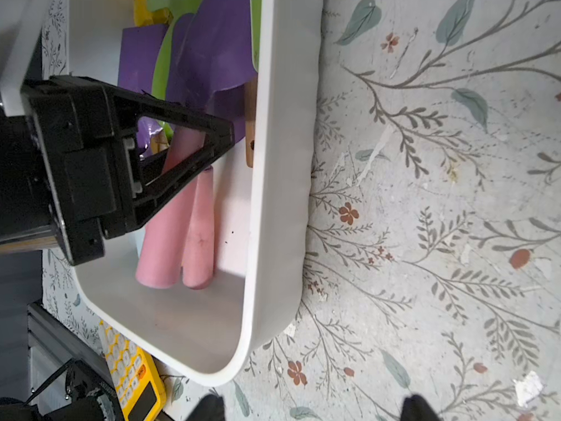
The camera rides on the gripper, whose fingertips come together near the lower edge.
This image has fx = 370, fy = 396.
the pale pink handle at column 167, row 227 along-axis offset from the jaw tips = 16.9 centimeters
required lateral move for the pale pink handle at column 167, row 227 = left
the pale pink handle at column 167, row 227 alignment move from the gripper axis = left by 10.7 centimeters, down by 4.5 centimeters
